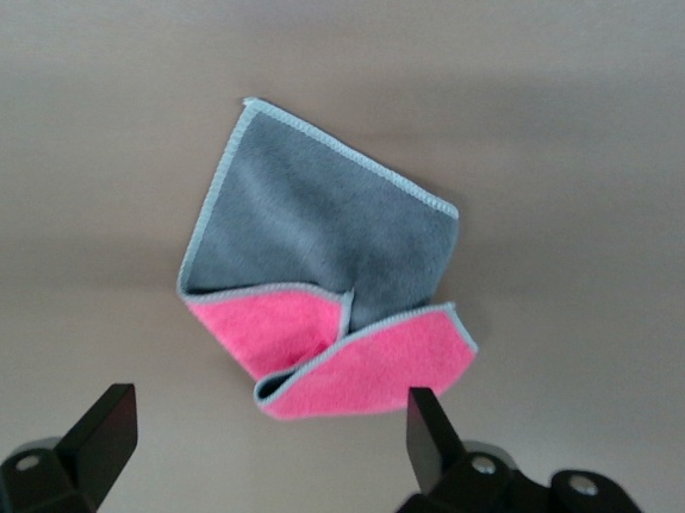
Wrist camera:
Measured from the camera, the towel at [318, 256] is 10.9 in away.
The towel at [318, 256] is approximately 7.4 in in width.
